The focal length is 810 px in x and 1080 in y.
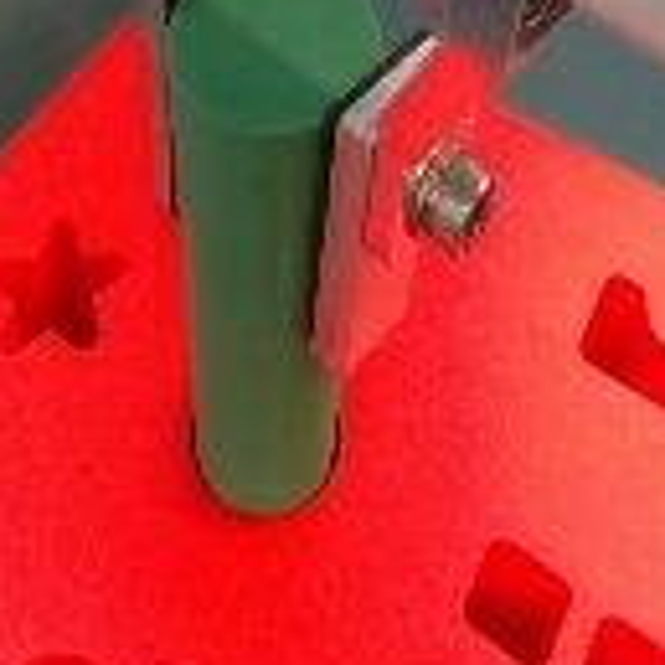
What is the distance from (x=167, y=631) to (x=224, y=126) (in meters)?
0.087

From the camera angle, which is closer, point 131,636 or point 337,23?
point 337,23

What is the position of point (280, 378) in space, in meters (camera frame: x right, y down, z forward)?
(-0.010, 0.006, 0.147)

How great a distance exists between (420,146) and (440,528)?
88 millimetres

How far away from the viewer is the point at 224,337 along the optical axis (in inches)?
5.54

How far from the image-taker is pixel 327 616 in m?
0.169

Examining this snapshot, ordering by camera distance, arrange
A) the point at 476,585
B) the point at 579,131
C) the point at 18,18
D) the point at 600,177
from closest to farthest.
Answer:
the point at 476,585
the point at 600,177
the point at 18,18
the point at 579,131

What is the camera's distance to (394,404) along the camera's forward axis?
0.197 m

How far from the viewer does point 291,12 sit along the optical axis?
0.411ft

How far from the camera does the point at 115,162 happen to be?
0.233m

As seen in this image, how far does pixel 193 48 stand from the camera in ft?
0.394

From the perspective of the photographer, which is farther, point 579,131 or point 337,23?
point 579,131

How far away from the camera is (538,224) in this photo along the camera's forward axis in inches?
9.07

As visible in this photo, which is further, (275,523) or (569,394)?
(569,394)

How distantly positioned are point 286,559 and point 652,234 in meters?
0.124

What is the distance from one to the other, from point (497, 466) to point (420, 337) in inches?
1.27

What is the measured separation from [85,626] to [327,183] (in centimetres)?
9.1

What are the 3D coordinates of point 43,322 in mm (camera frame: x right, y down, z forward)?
(-83, -2, 223)

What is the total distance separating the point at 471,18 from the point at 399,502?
0.098 m

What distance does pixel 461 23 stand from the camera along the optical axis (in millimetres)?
106

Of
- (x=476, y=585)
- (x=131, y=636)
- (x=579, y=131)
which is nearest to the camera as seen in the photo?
(x=131, y=636)

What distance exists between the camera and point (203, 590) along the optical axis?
16.9 centimetres

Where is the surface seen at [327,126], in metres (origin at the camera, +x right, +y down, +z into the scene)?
(-0.001, -0.021, 0.115)
